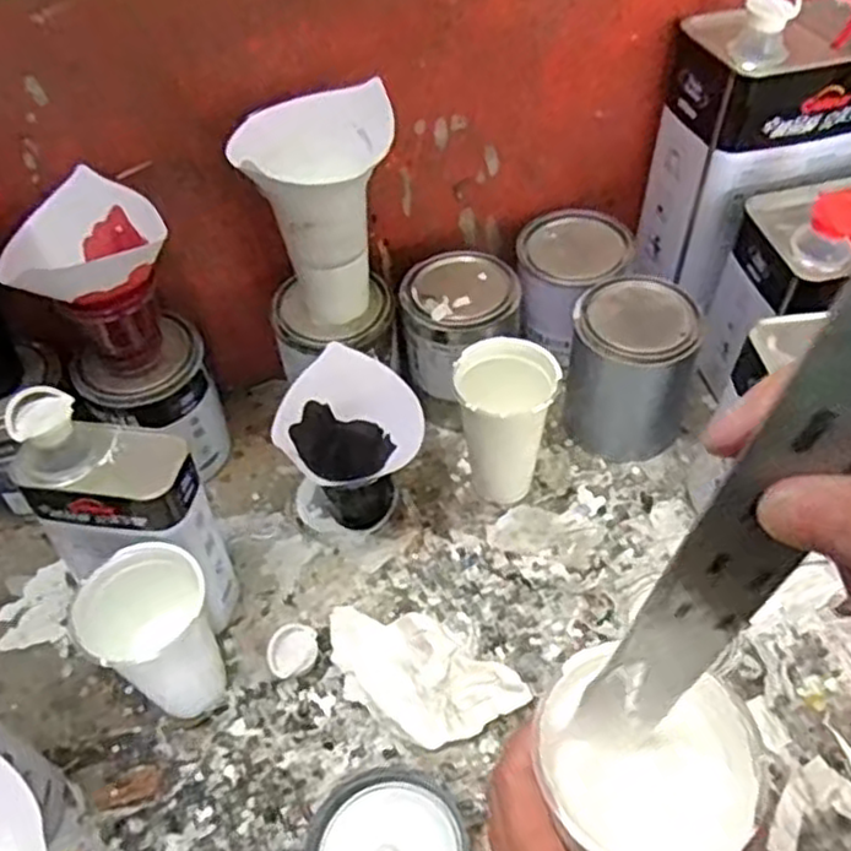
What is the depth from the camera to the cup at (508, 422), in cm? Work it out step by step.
Edges: (528, 340), (482, 497)
Physical size parallel to the image plane ≈ 13.9 cm
Apparent size = √((528 - 482)² + (497 - 340)²) = 164 px
Focal length ≈ 830 px
Depth = focal length × physical size / apparent size = 830 × 13.9 / 164 = 70.3 cm
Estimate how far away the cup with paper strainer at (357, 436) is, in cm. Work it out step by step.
Edges: (401, 377), (331, 518)
Physical size parallel to the image plane ≈ 13.5 cm
Apparent size = √((401 - 331)² + (518 - 377)²) = 157 px
Depth = focal length × physical size / apparent size = 830 × 13.5 / 157 = 71.4 cm
